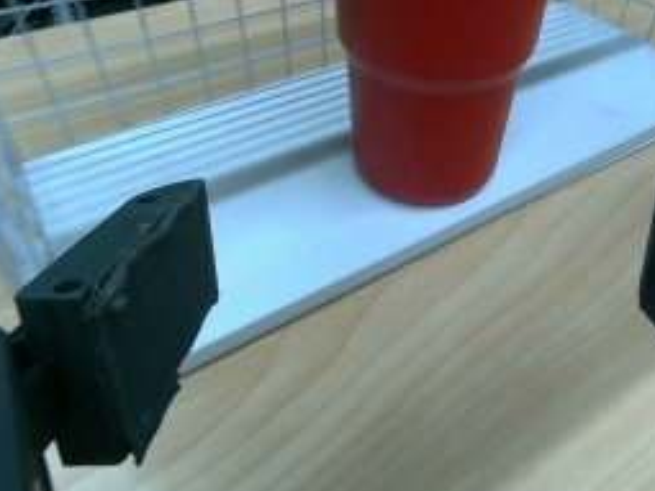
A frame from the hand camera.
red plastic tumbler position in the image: (440, 52)
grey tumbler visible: no
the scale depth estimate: scale not visible
